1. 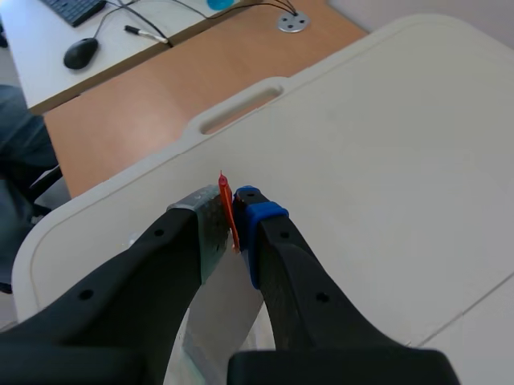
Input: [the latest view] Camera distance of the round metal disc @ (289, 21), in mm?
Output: The depth of the round metal disc @ (289, 21) is 732 mm.
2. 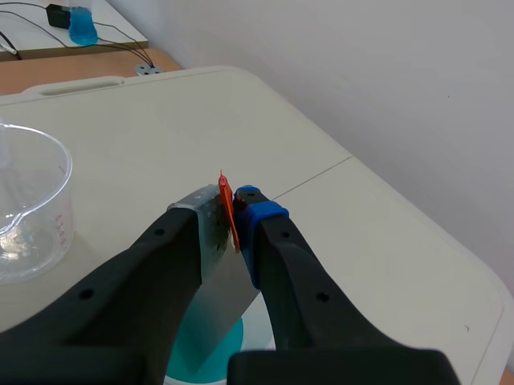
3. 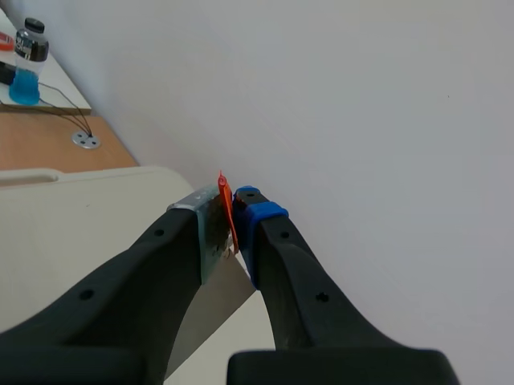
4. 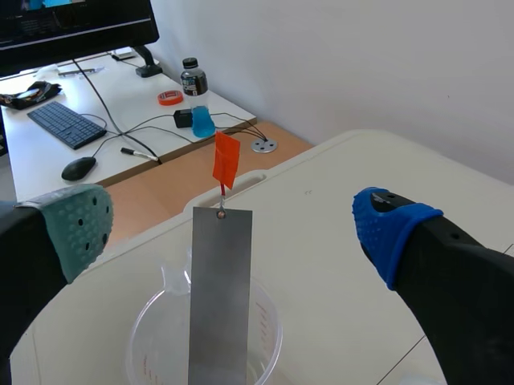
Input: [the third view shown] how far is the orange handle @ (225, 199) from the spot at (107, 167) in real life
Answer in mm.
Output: The orange handle @ (225, 199) lies at a distance from the spot at (107, 167) of about 847 mm.
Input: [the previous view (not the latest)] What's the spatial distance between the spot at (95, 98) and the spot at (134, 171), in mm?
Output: Measured in 3D, the distance from the spot at (95, 98) to the spot at (134, 171) is 595 mm.
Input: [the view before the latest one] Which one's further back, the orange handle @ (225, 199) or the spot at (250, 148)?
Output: Of the pair the orange handle @ (225, 199) and the spot at (250, 148), the one farther out is the spot at (250, 148).
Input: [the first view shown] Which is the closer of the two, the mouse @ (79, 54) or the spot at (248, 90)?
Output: In the depth comparison of the mouse @ (79, 54) and the spot at (248, 90), the closer one is the spot at (248, 90).
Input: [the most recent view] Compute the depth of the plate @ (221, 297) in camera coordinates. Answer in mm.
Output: In camera coordinates, the plate @ (221, 297) has a depth of 214 mm.
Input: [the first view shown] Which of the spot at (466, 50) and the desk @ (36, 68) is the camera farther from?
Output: Comparing the desk @ (36, 68) and the spot at (466, 50), the more distant object is the desk @ (36, 68).
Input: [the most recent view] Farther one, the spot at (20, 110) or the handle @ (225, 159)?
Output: Checking the spot at (20, 110) against the handle @ (225, 159), the farther from the camera turns out to be the spot at (20, 110).
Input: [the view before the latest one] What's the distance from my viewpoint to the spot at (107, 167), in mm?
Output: Looking through the camera, the spot at (107, 167) is about 861 mm away.
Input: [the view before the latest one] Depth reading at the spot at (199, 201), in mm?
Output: The estimated depth of the spot at (199, 201) from the camera is 111 mm.
